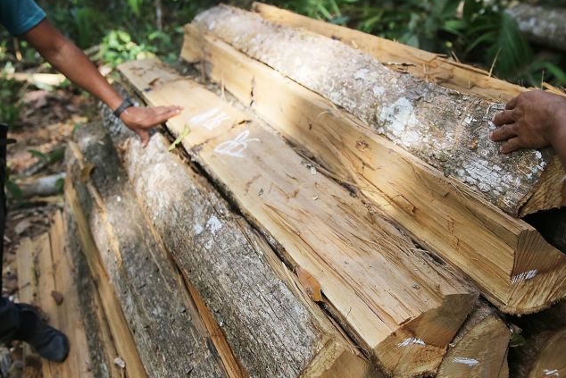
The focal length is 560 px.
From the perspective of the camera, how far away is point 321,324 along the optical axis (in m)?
1.59

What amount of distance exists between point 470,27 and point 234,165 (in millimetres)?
3724

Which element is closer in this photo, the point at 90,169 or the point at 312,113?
the point at 312,113

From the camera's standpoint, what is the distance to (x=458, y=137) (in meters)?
1.86

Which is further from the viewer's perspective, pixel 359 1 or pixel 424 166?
pixel 359 1

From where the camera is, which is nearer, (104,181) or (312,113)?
(312,113)

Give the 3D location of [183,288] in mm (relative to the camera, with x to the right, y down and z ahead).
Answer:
(-397, 402, 2294)

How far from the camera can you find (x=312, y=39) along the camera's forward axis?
9.75ft

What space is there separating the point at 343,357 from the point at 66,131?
540 centimetres

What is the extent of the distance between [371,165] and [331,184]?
0.18 meters

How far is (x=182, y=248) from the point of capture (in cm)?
225

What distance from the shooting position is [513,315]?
1.66 meters

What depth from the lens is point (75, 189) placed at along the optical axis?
367 cm

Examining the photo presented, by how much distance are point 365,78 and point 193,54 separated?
77.6 inches

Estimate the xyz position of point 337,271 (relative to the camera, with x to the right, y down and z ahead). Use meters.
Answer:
(0.17, 0.26, 1.75)

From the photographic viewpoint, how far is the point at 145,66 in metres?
3.85

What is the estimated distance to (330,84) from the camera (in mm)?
2579

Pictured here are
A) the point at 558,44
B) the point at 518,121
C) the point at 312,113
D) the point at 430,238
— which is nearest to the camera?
the point at 518,121

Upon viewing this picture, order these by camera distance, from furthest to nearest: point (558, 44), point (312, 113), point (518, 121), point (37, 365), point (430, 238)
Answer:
point (558, 44), point (37, 365), point (312, 113), point (430, 238), point (518, 121)

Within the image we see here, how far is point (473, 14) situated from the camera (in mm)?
5274

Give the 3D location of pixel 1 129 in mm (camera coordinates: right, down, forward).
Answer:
(-1335, -282, 2800)

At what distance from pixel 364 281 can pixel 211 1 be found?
7289 mm

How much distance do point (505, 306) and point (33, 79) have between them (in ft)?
21.3
